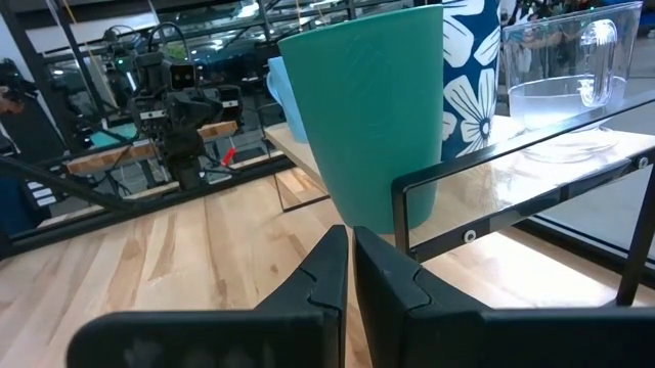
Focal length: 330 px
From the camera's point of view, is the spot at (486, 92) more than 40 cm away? nope
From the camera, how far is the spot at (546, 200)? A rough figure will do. about 18 cm
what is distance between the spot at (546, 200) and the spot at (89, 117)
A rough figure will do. about 230 cm
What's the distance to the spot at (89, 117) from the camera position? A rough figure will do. about 189 cm
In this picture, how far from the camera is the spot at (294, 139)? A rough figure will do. about 40 cm
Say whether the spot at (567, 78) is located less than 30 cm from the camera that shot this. yep
